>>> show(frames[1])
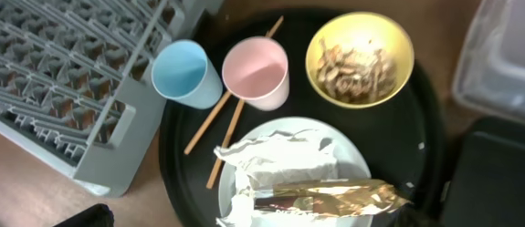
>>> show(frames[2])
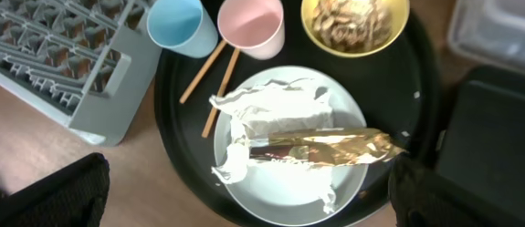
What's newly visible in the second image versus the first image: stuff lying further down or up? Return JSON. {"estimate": "down"}
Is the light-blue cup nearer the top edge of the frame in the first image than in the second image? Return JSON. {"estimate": "no"}
